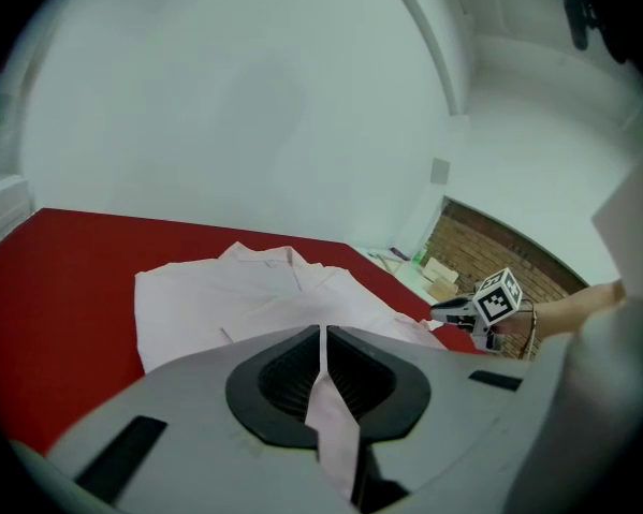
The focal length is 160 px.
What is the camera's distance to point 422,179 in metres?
1.07

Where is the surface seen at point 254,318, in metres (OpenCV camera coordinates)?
(-0.094, 0.087, 0.214)

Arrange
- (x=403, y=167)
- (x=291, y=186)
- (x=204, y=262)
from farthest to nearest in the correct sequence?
(x=403, y=167)
(x=291, y=186)
(x=204, y=262)

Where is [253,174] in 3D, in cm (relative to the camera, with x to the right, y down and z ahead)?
(-19.6, -23.7, 41.4)

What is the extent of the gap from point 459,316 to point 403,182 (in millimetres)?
925

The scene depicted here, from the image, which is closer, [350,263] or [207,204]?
[207,204]

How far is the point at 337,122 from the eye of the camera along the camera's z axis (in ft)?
1.52

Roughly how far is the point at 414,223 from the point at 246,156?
1348mm

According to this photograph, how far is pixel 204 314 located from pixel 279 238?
39.2 centimetres

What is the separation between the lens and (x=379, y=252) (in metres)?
0.99

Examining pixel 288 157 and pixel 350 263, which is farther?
pixel 350 263

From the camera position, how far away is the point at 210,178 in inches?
13.74

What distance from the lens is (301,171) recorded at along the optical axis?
1.630ft

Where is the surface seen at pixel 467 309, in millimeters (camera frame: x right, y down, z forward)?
(296, 111, 258)

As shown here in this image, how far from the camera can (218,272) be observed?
25.8 centimetres

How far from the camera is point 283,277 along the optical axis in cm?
35.1

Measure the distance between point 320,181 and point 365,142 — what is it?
0.28 m

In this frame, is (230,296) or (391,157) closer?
(230,296)

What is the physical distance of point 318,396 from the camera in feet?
0.50

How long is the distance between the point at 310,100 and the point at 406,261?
1145 millimetres

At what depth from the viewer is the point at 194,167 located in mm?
309

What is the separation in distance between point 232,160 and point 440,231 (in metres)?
1.65

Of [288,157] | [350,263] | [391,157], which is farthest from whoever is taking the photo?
[391,157]
